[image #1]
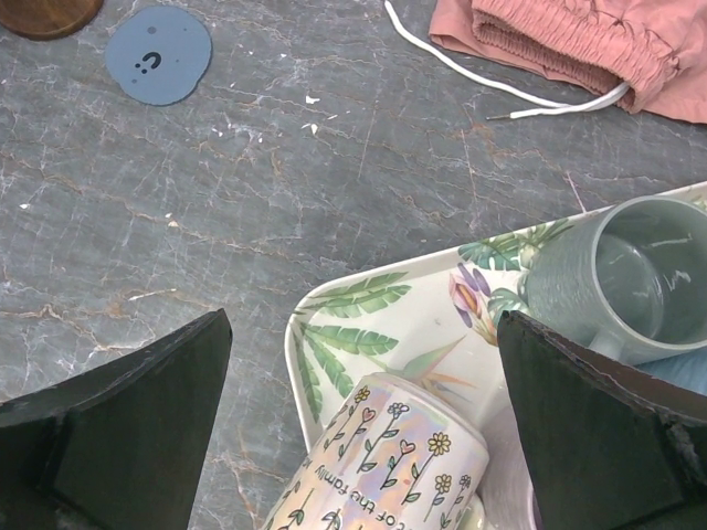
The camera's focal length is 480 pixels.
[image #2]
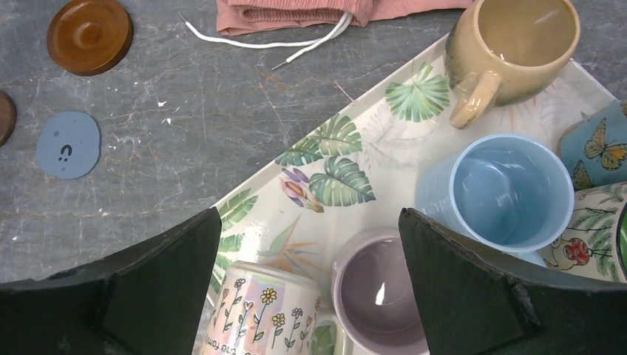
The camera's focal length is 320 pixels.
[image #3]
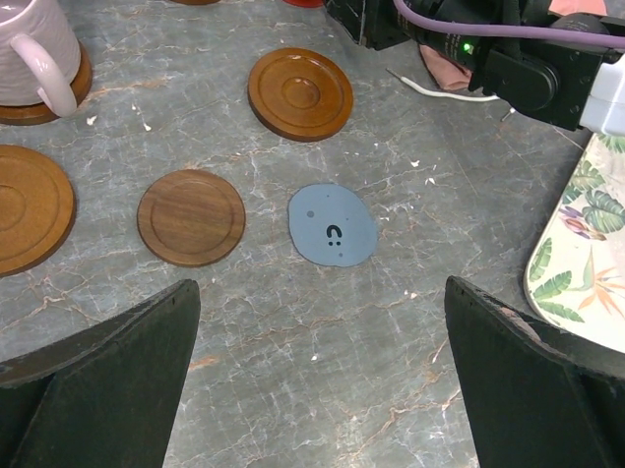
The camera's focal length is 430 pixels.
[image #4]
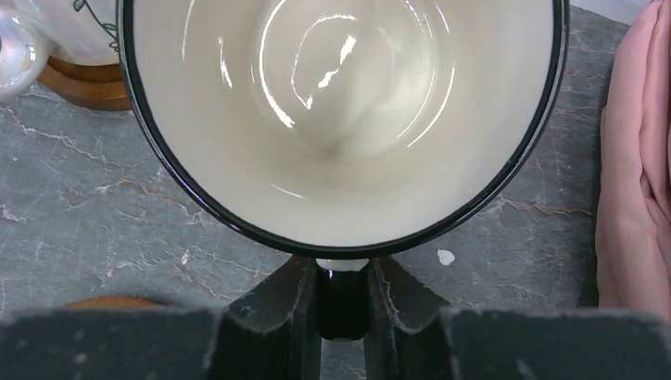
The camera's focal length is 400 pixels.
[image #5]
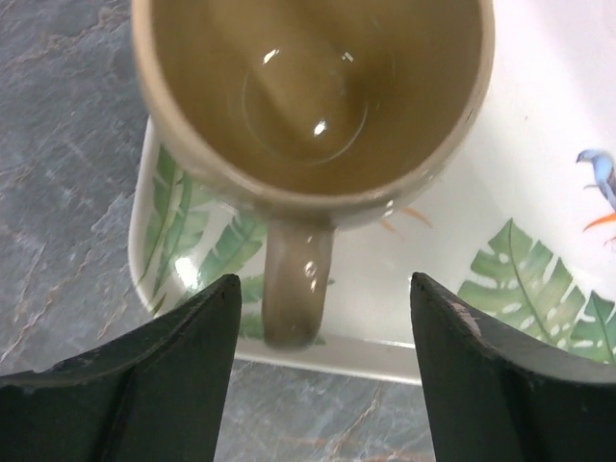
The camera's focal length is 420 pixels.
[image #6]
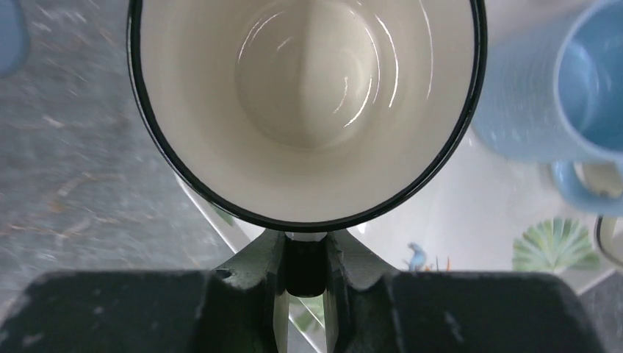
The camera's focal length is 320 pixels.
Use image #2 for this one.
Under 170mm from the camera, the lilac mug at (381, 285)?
No.
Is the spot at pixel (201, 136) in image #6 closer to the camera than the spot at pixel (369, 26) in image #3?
Yes.
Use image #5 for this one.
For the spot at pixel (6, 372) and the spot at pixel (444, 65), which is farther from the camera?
The spot at pixel (6, 372).
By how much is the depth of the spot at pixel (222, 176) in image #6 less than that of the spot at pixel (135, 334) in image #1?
240mm.
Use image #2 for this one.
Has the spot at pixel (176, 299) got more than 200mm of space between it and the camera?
No.
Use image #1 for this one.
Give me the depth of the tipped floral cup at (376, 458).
Around 231mm.
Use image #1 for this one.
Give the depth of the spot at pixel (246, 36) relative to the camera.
Around 391mm.
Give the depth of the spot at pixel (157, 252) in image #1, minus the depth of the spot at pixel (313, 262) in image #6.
241mm.
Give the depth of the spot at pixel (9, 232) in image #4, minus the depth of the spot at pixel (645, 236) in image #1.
-128mm.
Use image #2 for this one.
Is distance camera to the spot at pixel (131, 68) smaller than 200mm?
No.
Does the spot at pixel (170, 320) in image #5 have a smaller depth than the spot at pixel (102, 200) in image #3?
Yes.
